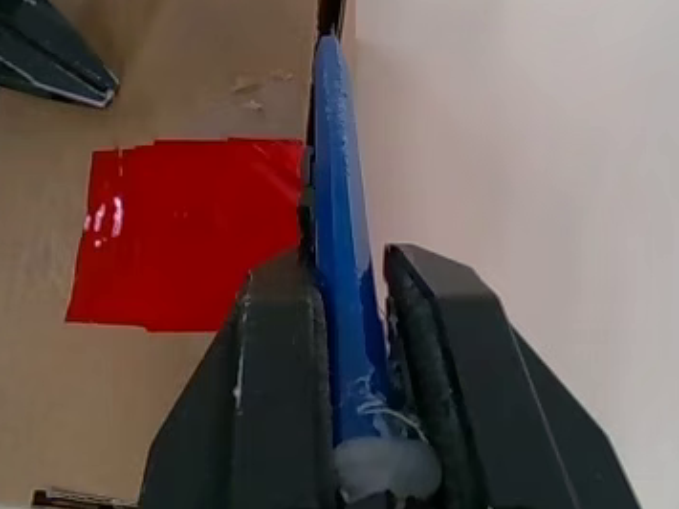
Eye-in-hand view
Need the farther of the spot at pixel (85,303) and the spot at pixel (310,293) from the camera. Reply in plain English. The spot at pixel (85,303), by depth.
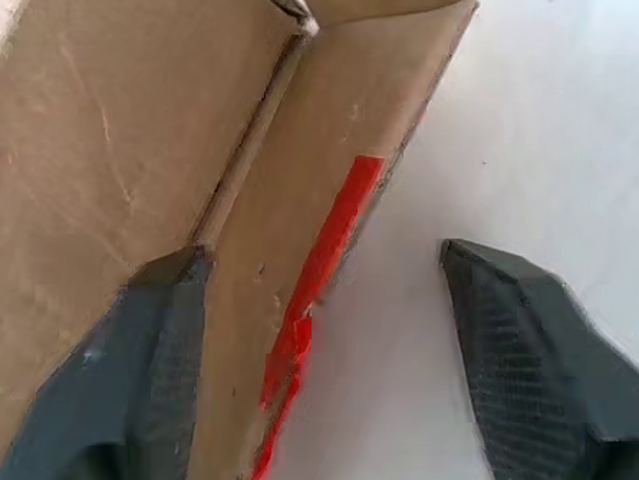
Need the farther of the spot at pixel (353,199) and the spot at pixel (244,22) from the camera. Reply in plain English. The spot at pixel (244,22), by depth.
